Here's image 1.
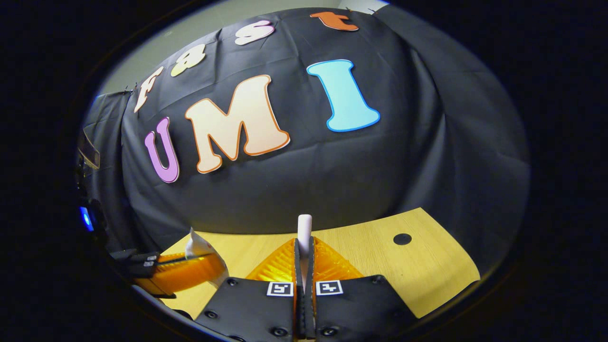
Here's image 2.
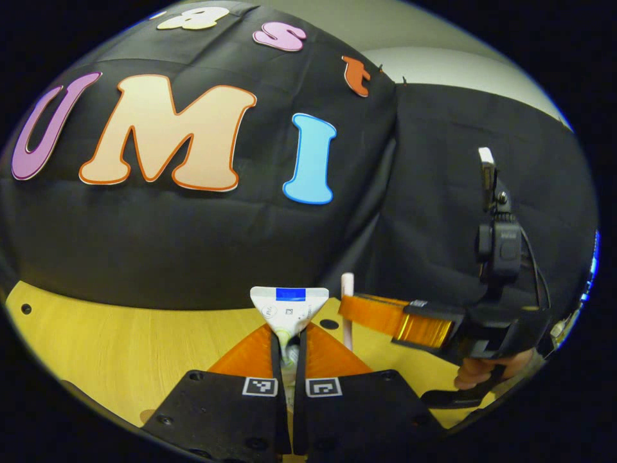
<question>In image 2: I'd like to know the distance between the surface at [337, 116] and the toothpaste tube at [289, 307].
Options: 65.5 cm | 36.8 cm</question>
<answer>65.5 cm</answer>
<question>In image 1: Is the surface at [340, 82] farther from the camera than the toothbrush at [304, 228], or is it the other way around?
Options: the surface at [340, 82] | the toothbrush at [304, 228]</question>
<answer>the surface at [340, 82]</answer>
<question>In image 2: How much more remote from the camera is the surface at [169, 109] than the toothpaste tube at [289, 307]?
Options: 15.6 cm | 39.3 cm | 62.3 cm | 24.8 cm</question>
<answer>15.6 cm</answer>
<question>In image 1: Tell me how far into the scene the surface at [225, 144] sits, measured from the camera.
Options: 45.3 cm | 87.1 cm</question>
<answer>45.3 cm</answer>
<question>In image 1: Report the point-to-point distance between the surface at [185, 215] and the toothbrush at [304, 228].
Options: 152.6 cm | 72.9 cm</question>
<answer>72.9 cm</answer>
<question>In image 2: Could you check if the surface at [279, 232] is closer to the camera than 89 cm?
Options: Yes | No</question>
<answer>Yes</answer>
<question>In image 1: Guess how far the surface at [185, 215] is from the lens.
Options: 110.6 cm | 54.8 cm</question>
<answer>54.8 cm</answer>
